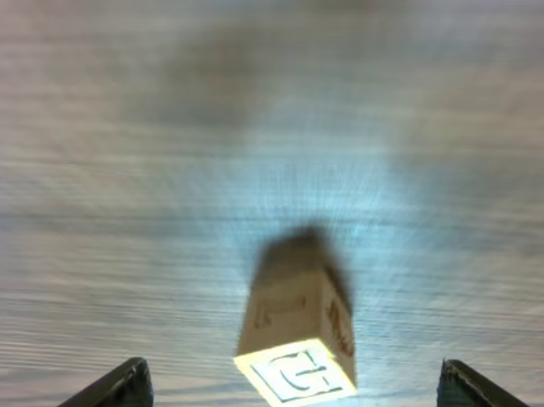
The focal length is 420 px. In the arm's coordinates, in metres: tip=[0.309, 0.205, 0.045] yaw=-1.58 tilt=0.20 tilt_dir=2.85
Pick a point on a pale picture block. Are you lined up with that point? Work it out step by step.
Pale picture block: at (293, 360)
Spot straight below the gripper: (301, 243)
Offset right in the image ~ -0.001 m
Offset up in the image ~ -0.021 m
Image right, in the arm's axes = (cos(yaw), sin(yaw)) = (cos(-1.58), sin(-1.58)) = (-0.009, -1.000)
Image up, in the arm's axes = (-sin(yaw), cos(yaw)) = (1.000, -0.009)
Move = offset right * image right + offset up * image up = -0.001 * (-0.009, -1.000) + (-0.021) * (1.000, -0.009) = (-0.021, 0.001) m
New position = tip + move = (0.309, 0.205) + (-0.021, 0.001) = (0.288, 0.206) m
Length of the move = sqrt((-0.021)**2 + 0.001**2) = 0.021 m
Lined up (within 0.02 m)? 0.021 >= 0.02, so no
